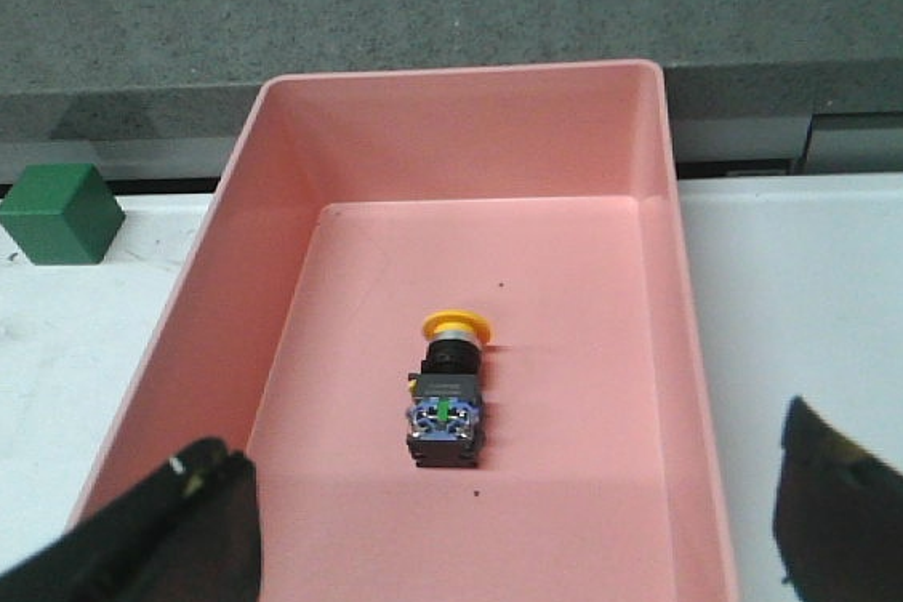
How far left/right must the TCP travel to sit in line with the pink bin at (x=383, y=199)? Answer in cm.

8.2 centimeters left

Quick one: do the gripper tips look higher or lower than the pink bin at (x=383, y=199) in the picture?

lower

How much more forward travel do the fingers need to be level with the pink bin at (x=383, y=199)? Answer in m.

around 0.422 meters

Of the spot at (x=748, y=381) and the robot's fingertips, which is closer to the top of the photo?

the spot at (x=748, y=381)

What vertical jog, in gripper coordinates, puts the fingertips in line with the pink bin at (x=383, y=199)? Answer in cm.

7.0 centimeters down

